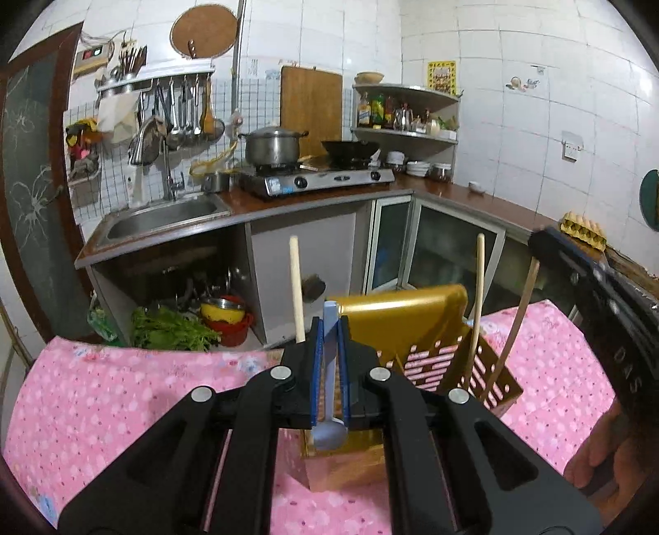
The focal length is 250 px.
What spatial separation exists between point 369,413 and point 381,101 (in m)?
1.767

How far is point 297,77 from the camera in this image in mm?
1174

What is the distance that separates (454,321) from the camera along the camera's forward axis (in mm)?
174

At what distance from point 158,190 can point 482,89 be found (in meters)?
2.023

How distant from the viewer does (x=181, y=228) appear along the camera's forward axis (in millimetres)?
679

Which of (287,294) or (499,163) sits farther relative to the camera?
(499,163)

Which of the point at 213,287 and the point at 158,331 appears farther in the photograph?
the point at 213,287

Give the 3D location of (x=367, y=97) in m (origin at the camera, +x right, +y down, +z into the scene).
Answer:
(0.255, -1.110, 1.444)

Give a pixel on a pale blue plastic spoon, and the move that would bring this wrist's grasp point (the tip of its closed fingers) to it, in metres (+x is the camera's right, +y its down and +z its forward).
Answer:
(328, 431), offset (0.000, 0.046, -0.029)

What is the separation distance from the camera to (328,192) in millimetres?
1039

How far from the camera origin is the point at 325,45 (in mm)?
1167

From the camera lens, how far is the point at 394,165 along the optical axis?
1.682m

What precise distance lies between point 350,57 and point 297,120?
2.120ft

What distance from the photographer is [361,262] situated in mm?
1308

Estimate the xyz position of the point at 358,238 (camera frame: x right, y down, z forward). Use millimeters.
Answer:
(143, -120, 1260)

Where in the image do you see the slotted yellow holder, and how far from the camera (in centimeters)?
[412, 329], 16.9 centimeters

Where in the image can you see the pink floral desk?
(103, 390)

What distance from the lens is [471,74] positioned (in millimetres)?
1160

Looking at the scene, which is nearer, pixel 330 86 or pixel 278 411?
pixel 278 411

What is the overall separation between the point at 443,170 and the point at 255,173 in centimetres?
121.8
